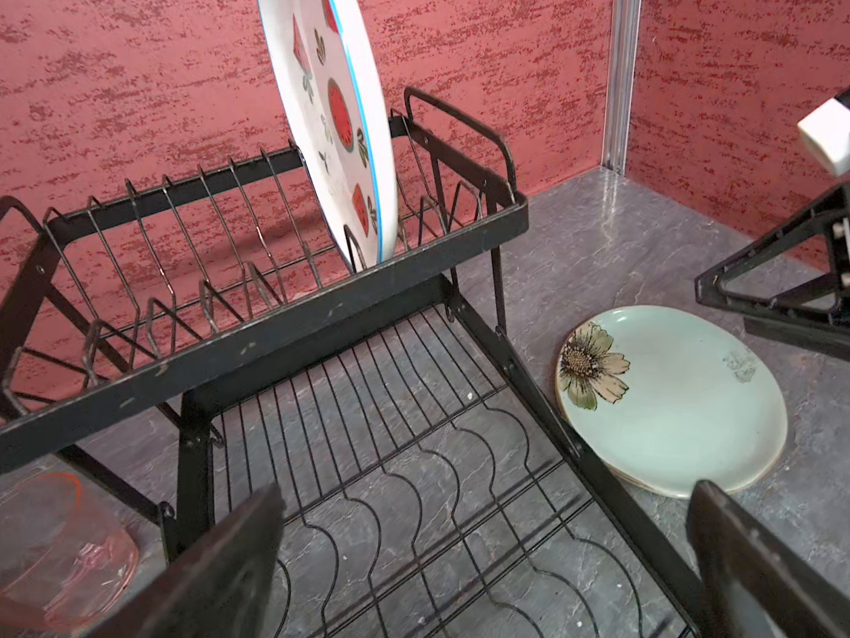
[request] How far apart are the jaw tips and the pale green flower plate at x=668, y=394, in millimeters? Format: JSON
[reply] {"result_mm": 359}
